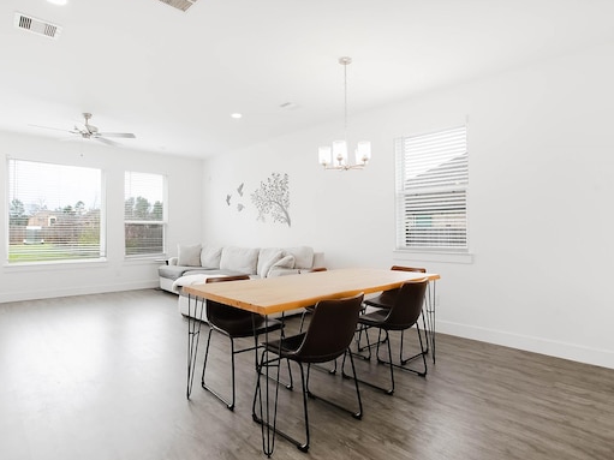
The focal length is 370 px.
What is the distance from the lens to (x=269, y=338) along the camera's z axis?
13.8ft

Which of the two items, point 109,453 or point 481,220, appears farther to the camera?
point 481,220

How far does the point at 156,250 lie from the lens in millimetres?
7925

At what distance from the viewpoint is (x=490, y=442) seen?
7.10ft

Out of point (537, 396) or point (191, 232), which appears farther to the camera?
point (191, 232)

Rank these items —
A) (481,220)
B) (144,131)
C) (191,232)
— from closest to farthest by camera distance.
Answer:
(481,220) → (144,131) → (191,232)

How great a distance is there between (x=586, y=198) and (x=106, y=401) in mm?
4306

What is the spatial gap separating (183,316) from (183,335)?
3.11 feet

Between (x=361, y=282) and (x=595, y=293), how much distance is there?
221 centimetres

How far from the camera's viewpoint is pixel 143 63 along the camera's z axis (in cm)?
353

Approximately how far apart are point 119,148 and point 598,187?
7.44 meters

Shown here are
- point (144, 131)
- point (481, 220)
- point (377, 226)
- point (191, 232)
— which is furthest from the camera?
point (191, 232)

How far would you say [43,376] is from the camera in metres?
3.07

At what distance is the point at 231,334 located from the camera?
8.65 ft

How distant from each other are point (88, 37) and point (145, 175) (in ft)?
16.3

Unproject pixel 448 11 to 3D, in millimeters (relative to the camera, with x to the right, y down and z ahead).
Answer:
(1057, -1638, 2795)

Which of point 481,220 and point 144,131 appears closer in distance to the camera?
point 481,220

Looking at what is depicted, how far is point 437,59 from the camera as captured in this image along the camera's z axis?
3574 millimetres

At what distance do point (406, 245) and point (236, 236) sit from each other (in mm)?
3809

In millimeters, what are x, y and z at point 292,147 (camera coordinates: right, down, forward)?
(-249, -1389, 6200)

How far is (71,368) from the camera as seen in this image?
129 inches

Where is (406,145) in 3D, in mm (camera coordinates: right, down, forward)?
(1265, -1075, 4770)

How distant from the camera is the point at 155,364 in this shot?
3383 mm
